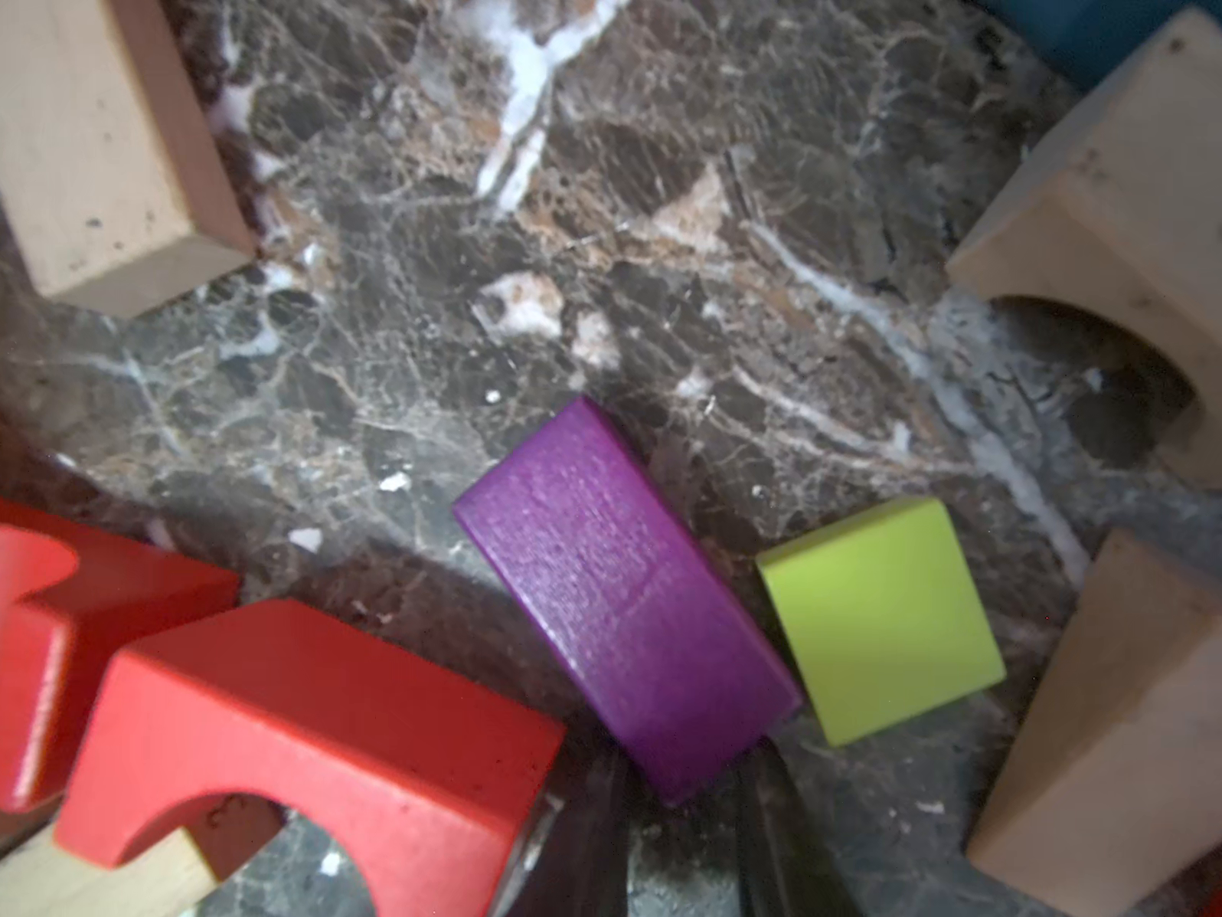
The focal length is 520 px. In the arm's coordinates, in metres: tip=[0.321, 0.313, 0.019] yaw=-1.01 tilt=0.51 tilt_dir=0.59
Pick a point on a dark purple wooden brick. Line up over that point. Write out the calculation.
Dark purple wooden brick: at (680, 675)
Going straight down, the gripper lands at: (679, 767)
Error right in the image: about 0.001 m
Error up in the image: about 0.020 m
Image right, in the arm's axes = (cos(yaw), sin(yaw)) = (cos(-1.01), sin(-1.01)) = (0.532, -0.847)
Image up, in the arm's axes = (-sin(yaw), cos(yaw)) = (0.847, 0.532)
Move = error right * image right + error up * image up = 0.001 * (0.532, -0.847) + 0.020 * (0.847, 0.532) = (0.017, 0.010) m
New position = tip + move = (0.321, 0.313) + (0.017, 0.010) = (0.338, 0.323) m
Distance to move = sqrt(0.017^2 + 0.010^2) = 0.01972 m
Lined up before moving (within 0.02 m)? 0.01972 < 0.02, so yes
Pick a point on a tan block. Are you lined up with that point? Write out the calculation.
Tan block: at (1196, 706)
Going straight down, the gripper lands at: (679, 767)
Error right in the image: about 0.077 m
Error up in the image: about 0.018 m
Image right, in the arm's axes = (cos(yaw), sin(yaw)) = (cos(-1.01), sin(-1.01)) = (0.532, -0.847)
Image up, in the arm's axes = (-sin(yaw), cos(yaw)) = (0.847, 0.532)
Move = error right * image right + error up * image up = 0.077 * (0.532, -0.847) + 0.018 * (0.847, 0.532) = (0.056, -0.056) m
New position = tip + move = (0.321, 0.313) + (0.056, -0.056) = (0.377, 0.257) m
Distance to move = sqrt(0.056^2 + (-0.056)^2) = 0.079 m
Lined up (within 0.02 m)? 0.079 >= 0.02, so no
